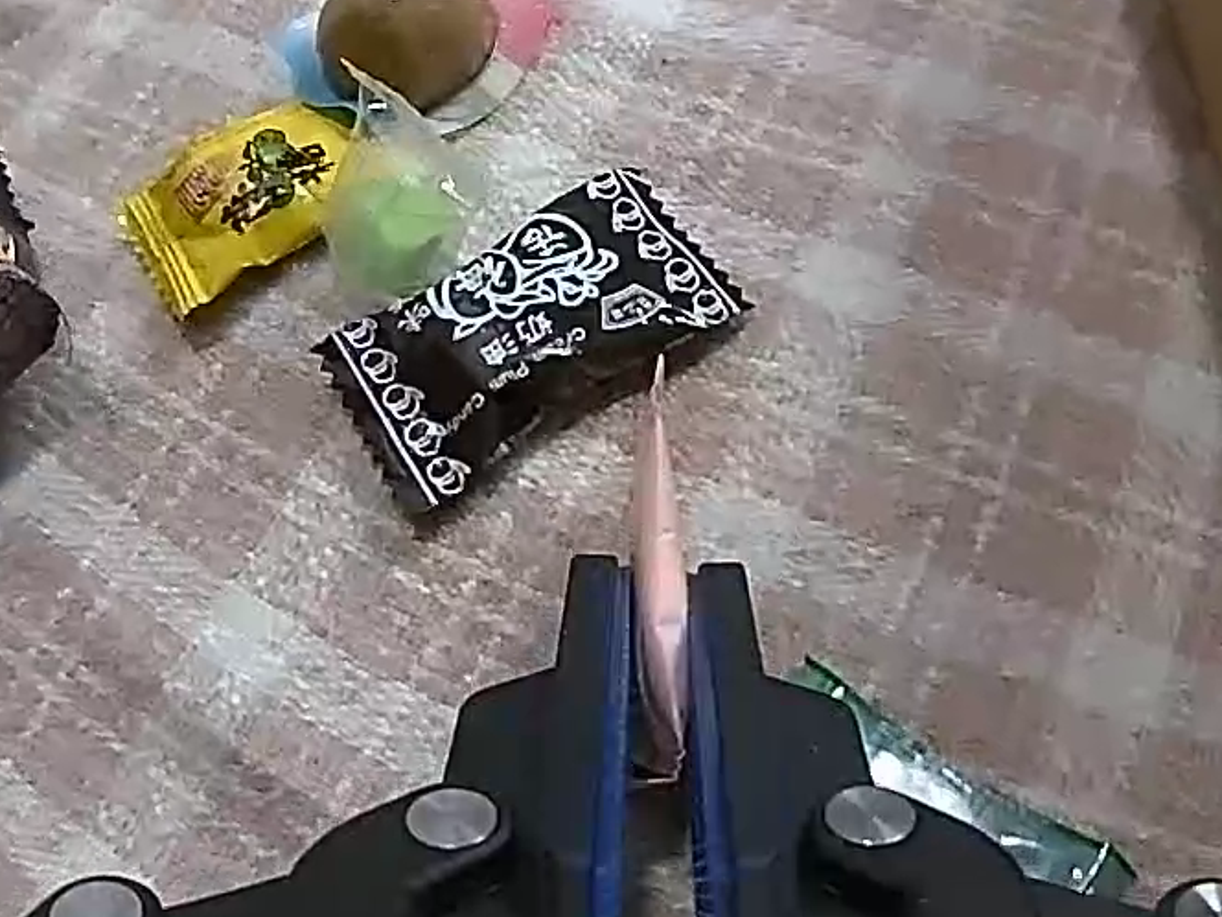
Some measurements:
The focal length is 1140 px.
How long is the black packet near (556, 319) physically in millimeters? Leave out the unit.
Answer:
49
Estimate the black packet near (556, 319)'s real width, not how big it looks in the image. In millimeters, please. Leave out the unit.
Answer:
23
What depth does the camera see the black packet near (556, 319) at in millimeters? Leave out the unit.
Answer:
138
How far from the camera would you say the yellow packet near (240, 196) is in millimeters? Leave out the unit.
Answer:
153
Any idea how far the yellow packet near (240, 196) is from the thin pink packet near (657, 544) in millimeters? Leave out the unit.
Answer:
78
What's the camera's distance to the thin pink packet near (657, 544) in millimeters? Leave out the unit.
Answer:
125
